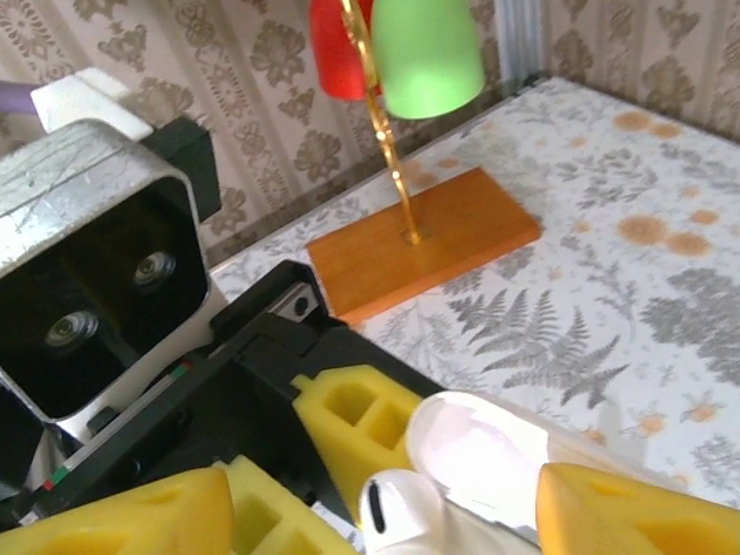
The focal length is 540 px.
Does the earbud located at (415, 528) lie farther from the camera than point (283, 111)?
no
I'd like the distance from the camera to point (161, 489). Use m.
Point (161, 489) sits about 0.082 m away.
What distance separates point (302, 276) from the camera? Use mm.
165 mm or so.
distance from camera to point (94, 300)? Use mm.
Looks like 90 mm.
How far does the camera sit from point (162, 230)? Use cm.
9.6 cm from the camera.
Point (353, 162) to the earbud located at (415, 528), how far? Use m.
Just about 0.669 m.
